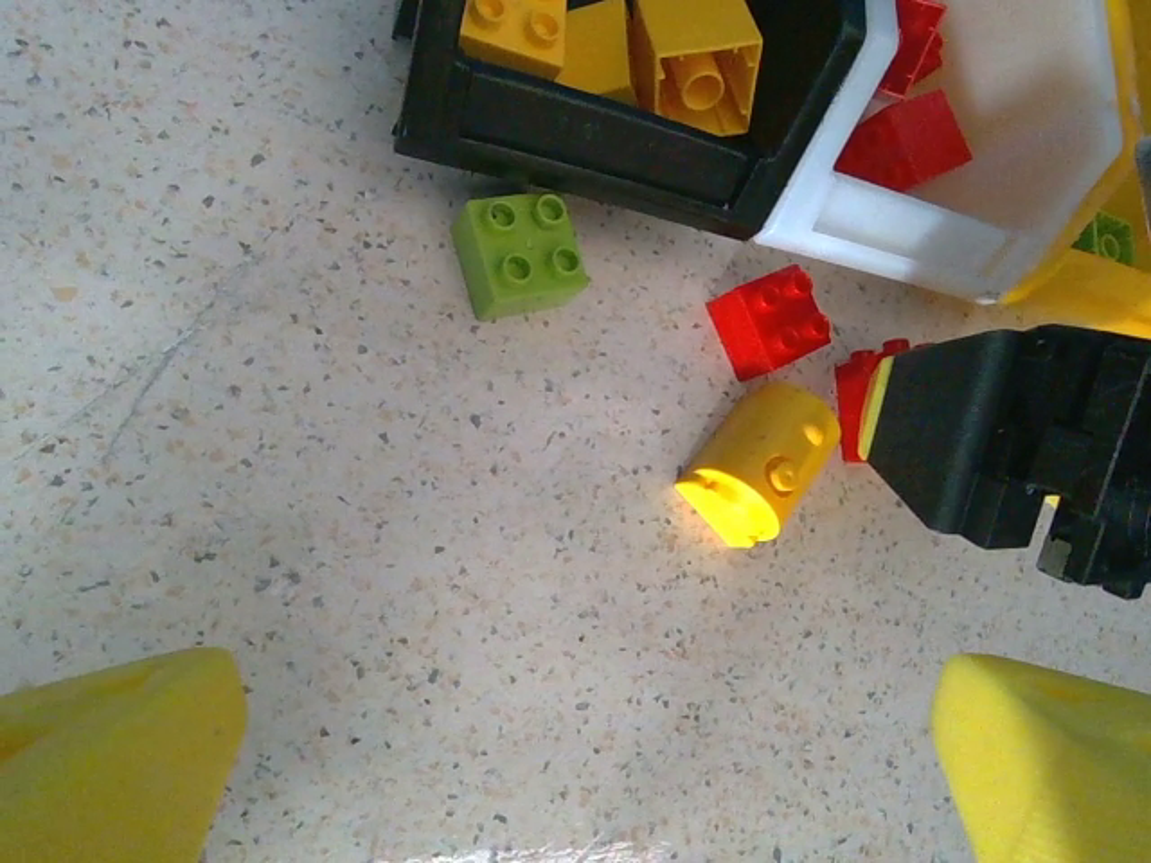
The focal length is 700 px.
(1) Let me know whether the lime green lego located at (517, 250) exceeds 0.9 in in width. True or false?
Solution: True.
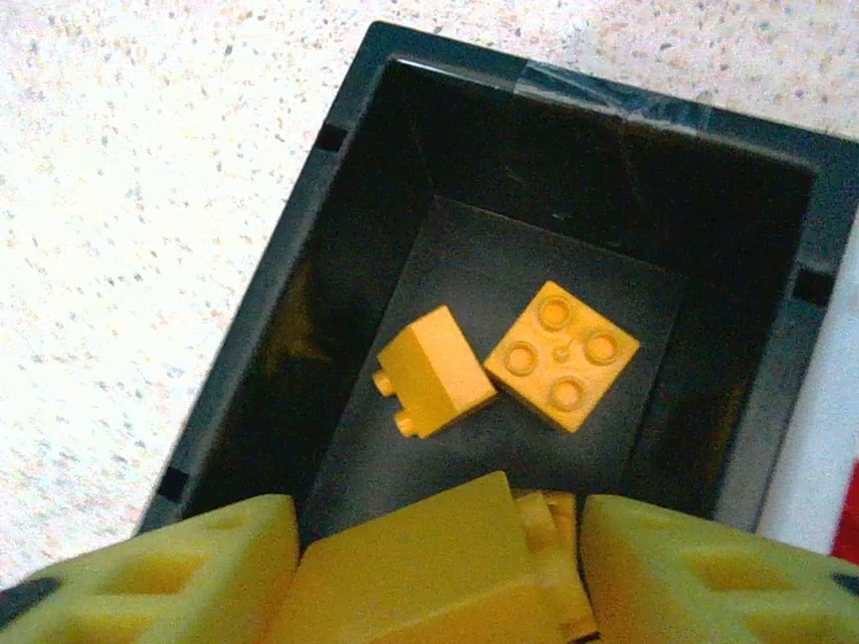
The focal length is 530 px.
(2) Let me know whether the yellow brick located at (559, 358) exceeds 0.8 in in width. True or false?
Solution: True.
